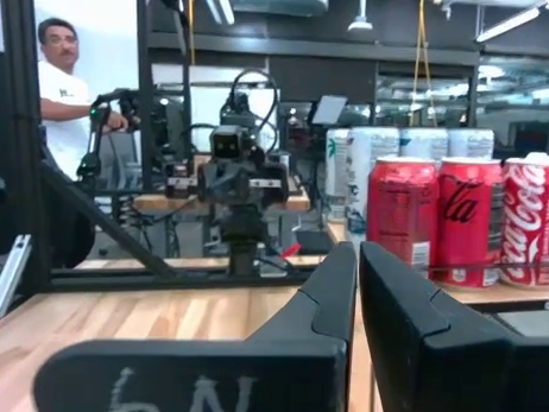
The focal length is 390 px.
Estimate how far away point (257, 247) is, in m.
0.75
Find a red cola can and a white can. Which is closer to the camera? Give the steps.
Red cola can: pixel (402, 227), depth ≈ 36.1 cm
White can: pixel (372, 140), depth ≈ 50.8 cm
Compare the depths: 36.1 < 50.8
Answer: red cola can
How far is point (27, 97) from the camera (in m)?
0.65
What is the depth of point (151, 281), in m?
0.71
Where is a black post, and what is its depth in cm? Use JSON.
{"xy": [21, 20], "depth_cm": 63.2}
